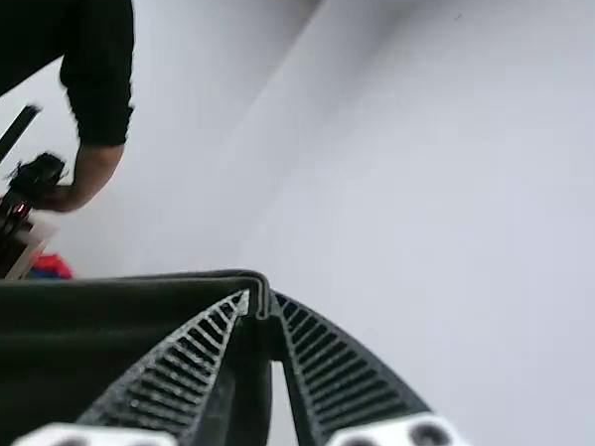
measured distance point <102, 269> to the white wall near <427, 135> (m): 1.29
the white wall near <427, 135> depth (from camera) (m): 0.96
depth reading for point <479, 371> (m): 0.59
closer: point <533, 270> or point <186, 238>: point <533, 270>
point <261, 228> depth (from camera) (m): 1.34
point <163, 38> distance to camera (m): 1.74
